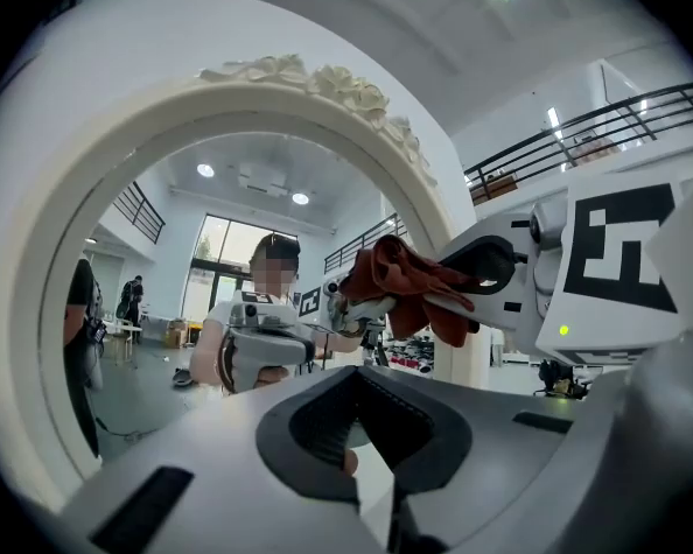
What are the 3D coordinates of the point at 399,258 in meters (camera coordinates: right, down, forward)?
(0.046, -0.016, 0.148)

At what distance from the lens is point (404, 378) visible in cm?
8.5

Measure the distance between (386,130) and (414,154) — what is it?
0.049 m

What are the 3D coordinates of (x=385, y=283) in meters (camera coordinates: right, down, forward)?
(0.032, 0.006, 0.144)

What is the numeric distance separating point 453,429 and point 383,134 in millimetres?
268

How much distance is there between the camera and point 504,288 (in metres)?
0.099

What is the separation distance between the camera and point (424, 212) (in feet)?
0.742

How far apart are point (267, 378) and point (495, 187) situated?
320.4 centimetres

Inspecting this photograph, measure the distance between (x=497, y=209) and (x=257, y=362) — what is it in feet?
8.861

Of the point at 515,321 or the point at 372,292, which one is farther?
the point at 372,292

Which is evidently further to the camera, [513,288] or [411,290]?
[411,290]

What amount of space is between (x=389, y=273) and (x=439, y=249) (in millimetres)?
136

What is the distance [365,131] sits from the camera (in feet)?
0.586

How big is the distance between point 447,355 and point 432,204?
21.9cm

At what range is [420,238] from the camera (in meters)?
0.250

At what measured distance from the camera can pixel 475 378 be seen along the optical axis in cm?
19.8

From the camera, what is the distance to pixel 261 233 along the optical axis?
6.050 meters

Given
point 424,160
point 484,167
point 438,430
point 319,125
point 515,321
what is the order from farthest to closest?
point 484,167, point 424,160, point 319,125, point 515,321, point 438,430

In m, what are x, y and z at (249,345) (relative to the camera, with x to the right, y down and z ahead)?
(-0.108, 0.075, 0.174)

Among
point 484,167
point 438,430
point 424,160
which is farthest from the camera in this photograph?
point 484,167

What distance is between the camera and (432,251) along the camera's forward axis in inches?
9.61

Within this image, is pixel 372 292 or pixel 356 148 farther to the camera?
pixel 356 148

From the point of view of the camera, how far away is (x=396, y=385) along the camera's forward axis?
78 mm
